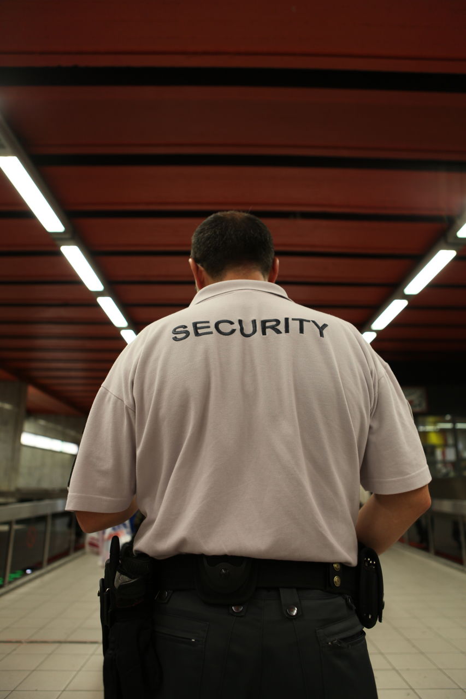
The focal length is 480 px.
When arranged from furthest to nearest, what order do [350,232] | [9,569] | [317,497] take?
[9,569] → [350,232] → [317,497]

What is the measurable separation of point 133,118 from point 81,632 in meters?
4.63

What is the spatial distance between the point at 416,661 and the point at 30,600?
440 centimetres

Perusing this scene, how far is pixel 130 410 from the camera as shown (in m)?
1.06

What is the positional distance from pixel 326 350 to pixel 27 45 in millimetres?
3100

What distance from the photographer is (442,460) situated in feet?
35.0

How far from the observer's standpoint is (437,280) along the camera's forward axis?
6387 mm

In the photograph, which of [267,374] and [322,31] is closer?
[267,374]

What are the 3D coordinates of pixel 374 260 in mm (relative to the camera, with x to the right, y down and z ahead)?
(1736, -1096, 5898)

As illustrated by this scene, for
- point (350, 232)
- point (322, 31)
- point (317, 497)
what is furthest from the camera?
point (350, 232)

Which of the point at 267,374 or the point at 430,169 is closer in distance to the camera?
the point at 267,374

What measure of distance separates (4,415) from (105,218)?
8.68 m

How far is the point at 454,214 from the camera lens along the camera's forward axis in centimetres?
484

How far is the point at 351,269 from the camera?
618 cm

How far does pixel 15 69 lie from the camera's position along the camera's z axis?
3.18 m

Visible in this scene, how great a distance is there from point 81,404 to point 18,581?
1112cm

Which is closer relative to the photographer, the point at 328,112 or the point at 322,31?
the point at 322,31

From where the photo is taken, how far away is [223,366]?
103 cm

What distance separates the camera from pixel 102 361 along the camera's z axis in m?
10.9

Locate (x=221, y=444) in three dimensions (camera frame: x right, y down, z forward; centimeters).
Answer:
(-2, 19, 97)

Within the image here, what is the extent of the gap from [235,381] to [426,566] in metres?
8.32

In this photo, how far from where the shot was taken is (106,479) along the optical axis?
103cm

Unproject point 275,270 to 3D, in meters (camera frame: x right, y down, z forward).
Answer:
(0.12, -0.23, 1.37)
